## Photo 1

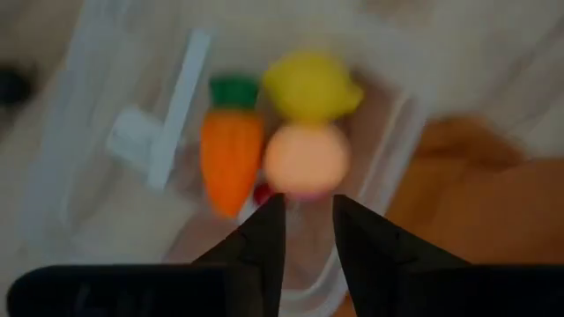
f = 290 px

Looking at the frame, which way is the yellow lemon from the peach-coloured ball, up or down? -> up
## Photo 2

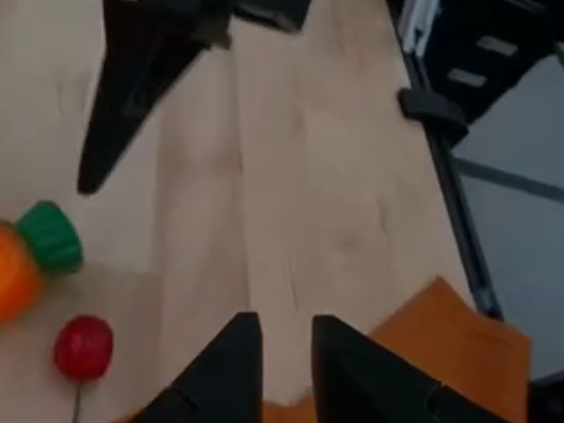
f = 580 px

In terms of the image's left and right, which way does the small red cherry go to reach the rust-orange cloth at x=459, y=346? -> right
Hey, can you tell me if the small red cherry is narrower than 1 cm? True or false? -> false
